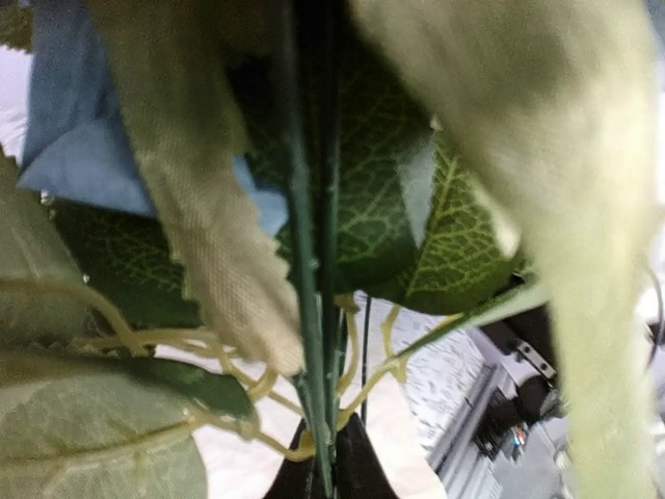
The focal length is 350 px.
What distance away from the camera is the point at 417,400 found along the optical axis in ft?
1.636

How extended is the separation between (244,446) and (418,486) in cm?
22.8

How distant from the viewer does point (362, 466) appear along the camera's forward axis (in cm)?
6.4

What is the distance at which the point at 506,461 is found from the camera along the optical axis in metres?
0.523

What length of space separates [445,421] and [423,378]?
0.270 ft

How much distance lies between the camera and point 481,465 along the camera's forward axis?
47.9 cm

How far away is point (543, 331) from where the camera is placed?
0.761ft

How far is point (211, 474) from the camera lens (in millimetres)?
257

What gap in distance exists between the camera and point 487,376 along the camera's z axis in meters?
0.687

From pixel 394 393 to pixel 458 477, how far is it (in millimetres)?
191

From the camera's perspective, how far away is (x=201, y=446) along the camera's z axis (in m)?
0.269

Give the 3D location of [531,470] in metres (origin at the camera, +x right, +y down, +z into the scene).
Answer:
(0.419, 0.467, 0.548)

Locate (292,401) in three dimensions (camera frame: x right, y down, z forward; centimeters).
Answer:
(-4.0, 17.3, 36.4)

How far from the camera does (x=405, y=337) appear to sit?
1.928 feet

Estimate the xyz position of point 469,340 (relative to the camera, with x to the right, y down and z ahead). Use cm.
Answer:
(31.6, 21.6, 73.9)
